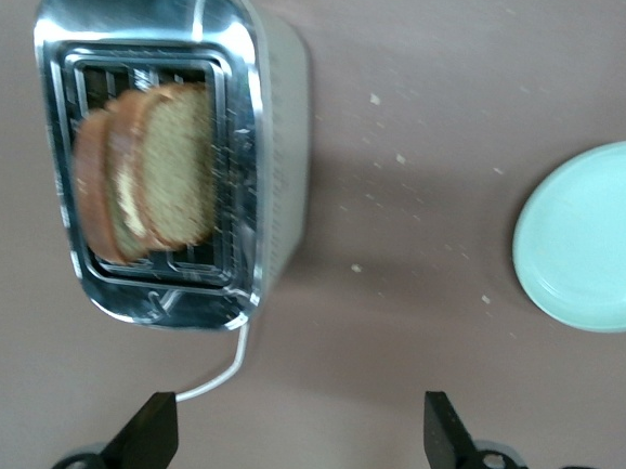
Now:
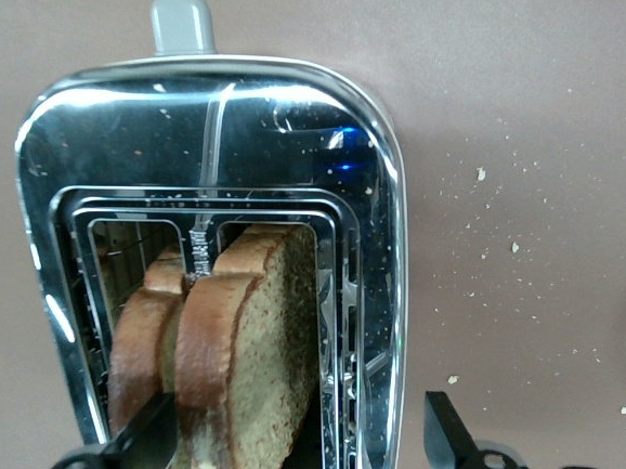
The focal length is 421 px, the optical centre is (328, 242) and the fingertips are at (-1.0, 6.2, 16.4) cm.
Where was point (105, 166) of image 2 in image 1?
[87, 25]
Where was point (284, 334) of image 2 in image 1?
[193, 155]
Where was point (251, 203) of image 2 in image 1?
[172, 55]
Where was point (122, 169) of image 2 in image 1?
[98, 28]
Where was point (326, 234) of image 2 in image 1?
[215, 77]
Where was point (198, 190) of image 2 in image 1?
[141, 45]
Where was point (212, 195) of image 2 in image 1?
[149, 49]
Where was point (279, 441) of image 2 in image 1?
[183, 223]
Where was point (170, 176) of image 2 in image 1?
[125, 34]
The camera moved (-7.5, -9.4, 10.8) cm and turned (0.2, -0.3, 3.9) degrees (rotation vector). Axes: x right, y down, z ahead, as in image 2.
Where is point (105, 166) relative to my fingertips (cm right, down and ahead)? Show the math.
Same point in image 1: (87, 25)
Lens distortion: small
With the camera's turn undone = (87, 25) rotated by (-0.2, 0.3, -3.9) degrees = (76, 44)
Disparity in y = 44 - 166 = -122 px
Pixels from centre = 44 - 242 = -198 px
Depth = (focal length · move down - pixels from centre · move ahead) / disparity = (421 · (-9.4) - (-198) · 10.8) / (-122) = (-3957.4 - (-2138.4)) / (-122) = -1819 / (-122) = 14.9 cm
Right of the camera = (x - centre x) · depth / focal length = (105 - 328) · 14.9 / 421 = -7.9 cm
Down from the camera = (y - centre y) · depth / focal length = (166 - 242) · 14.9 / 421 = -2.7 cm
From the fingertips = (right, down, depth) - fingertips = (-7.9, -2.7, 14.9) - (-1.0, 6.2, 16.4) = (-6.9, -8.9, -1.5) cm
Between the fingers? no
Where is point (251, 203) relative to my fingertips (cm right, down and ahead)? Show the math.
Same point in image 1: (172, 55)
Lens distortion: small
With the camera's turn undone = (172, 55) rotated by (-0.2, 0.3, -3.9) degrees = (162, 68)
Disparity in y = 68 - 203 = -135 px
Pixels from centre = 68 - 242 = -174 px
Depth = (focal length · move down - pixels from centre · move ahead) / disparity = (421 · (-9.4) - (-174) · 10.8) / (-135) = (-3957.4 - (-1879.2)) / (-135) = -2078.2 / (-135) = 15.4 cm
Right of the camera = (x - centre x) · depth / focal length = (251 - 328) · 15.4 / 421 = -2.8 cm
Down from the camera = (y - centre y) · depth / focal length = (203 - 242) · 15.4 / 421 = -1.4 cm
From the fingertips = (right, down, depth) - fingertips = (-2.8, -1.4, 15.4) - (-1.0, 6.2, 16.4) = (-1.8, -7.6, -1.0) cm
Between the fingers? no
